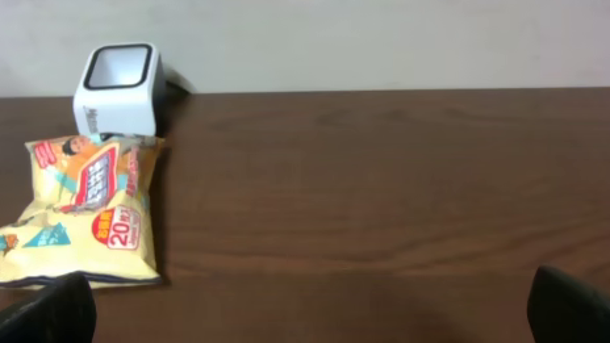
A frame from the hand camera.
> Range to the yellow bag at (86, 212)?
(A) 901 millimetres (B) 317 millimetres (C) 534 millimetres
(B)
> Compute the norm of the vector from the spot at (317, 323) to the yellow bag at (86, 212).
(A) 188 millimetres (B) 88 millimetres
(A)
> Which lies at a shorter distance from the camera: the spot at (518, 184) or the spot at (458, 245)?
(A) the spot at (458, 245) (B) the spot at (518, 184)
(A)
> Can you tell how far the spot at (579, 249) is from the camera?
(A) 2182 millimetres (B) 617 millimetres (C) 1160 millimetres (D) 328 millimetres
(D)
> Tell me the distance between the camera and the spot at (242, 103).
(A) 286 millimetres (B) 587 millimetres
(B)
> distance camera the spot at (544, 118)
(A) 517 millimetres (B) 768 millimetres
(A)
